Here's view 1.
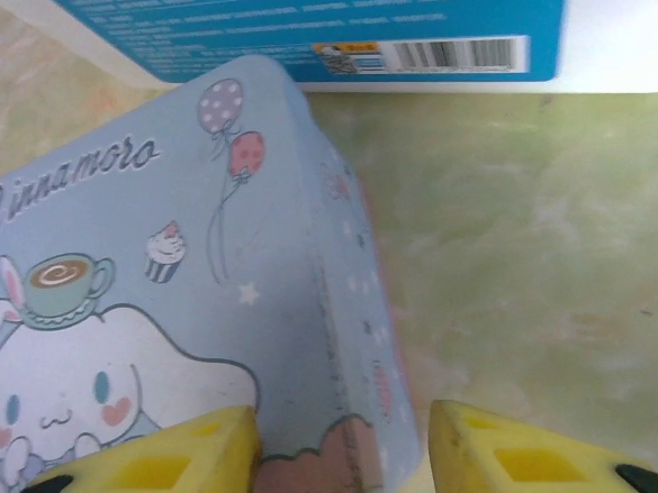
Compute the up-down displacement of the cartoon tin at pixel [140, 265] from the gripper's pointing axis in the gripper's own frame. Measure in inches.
The TCP, moving up or down in the tool frame to center on the cartoon tin at pixel [140, 265], needs to go 0.7 inches up.
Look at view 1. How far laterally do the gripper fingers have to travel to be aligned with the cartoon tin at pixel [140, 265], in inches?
Taken left-right from the claw, the cartoon tin at pixel [140, 265] is located 2.2 inches left.
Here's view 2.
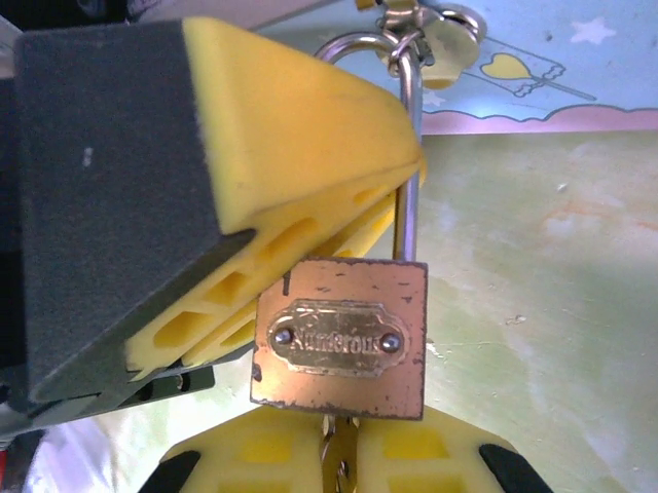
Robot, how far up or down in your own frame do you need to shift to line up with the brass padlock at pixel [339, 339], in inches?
In the wrist camera image, the vertical offset of the brass padlock at pixel [339, 339] from the gripper's pointing line is 1.3 inches up.
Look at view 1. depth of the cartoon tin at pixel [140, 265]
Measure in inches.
The estimated depth of the cartoon tin at pixel [140, 265] from the camera is 4.9 inches.
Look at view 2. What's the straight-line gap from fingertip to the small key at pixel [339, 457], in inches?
From the end effector fingertips to the small key at pixel [339, 457] it is 0.7 inches.
